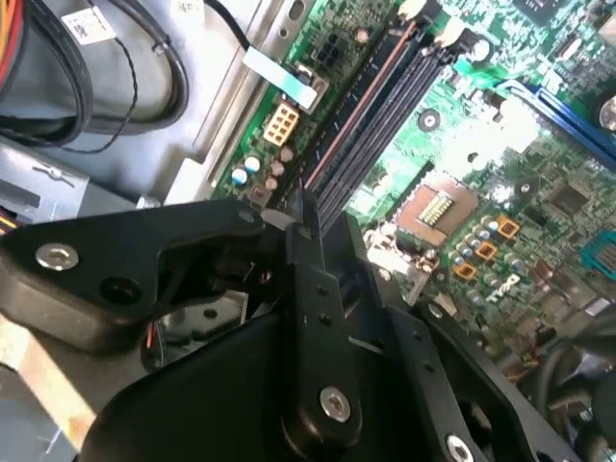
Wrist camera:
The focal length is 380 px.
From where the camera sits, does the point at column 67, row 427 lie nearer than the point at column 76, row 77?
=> Yes
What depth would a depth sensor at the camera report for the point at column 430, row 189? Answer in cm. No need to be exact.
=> Approximately 22 cm
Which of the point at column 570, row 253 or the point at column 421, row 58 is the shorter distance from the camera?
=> The point at column 421, row 58
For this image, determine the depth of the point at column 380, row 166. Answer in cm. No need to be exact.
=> Approximately 21 cm
